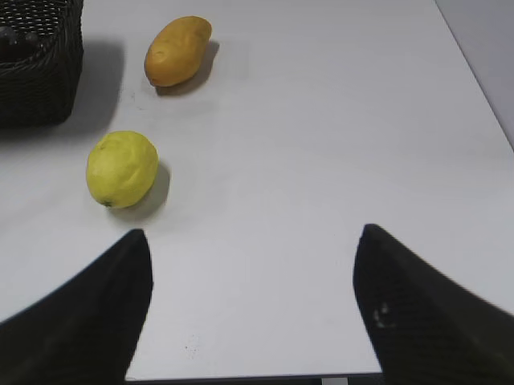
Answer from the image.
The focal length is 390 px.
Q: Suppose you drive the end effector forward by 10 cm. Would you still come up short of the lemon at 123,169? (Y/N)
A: Y
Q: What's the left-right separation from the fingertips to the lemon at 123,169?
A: 12.1 cm to the left
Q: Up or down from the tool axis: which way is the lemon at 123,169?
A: down
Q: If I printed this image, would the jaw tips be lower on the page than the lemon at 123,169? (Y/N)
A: Y
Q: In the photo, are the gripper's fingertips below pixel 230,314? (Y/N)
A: N
